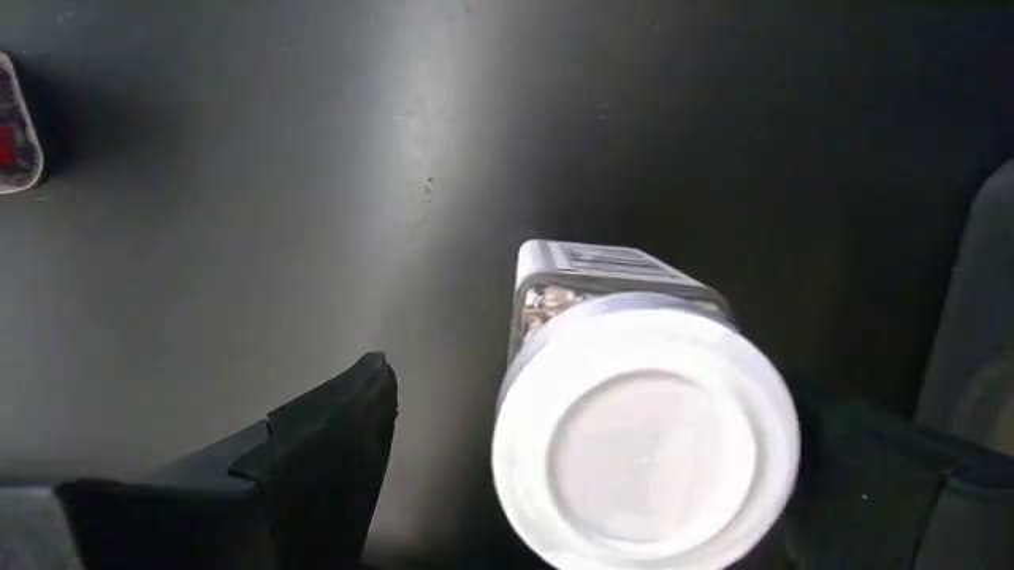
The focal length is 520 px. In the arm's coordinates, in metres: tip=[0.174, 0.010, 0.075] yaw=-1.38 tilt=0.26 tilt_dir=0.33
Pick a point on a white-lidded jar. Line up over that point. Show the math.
White-lidded jar: pixel (645, 436)
Where the gripper would land: (559, 379)
Error right in the picture: about 0.010 m
Error up in the picture: about 0.001 m
Picture right, in the arm's axes = (cos(yaw), sin(yaw)) = (cos(-1.38), sin(-1.38)) = (0.190, -0.982)
Picture up, in the arm's axes = (-sin(yaw), cos(yaw)) = (0.982, 0.190)
Move = error right * picture right + error up * picture up = 0.010 * (0.190, -0.982) + 0.001 * (0.982, 0.190) = (0.003, -0.010) m
Target = tip + move = (0.174, 0.010) + (0.003, -0.010) = (0.177, 0.000) m
Length of the move = sqrt(0.003^2 + (-0.010)^2) = 0.010 m
Lined up to begin with (within 0.02 m)? 0.010 < 0.02, so yes
